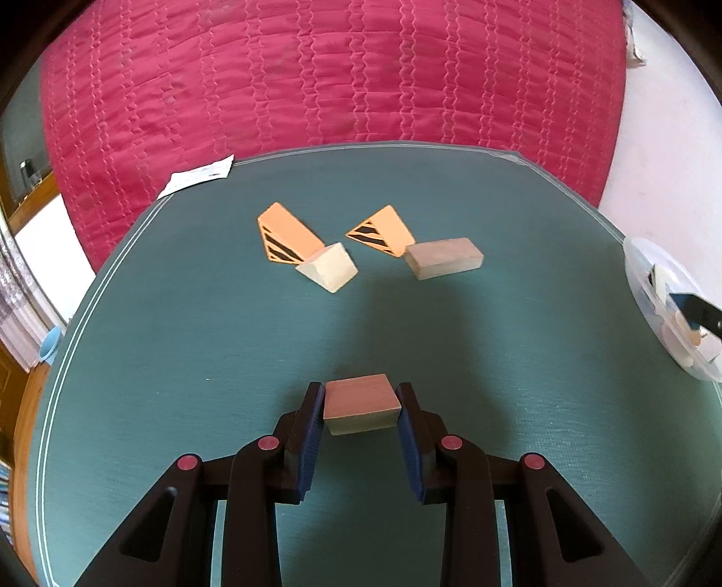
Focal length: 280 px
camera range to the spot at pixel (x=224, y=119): 40.7 centimeters
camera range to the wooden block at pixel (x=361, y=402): 10.8 centimeters
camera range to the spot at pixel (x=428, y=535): 9.8 centimeters
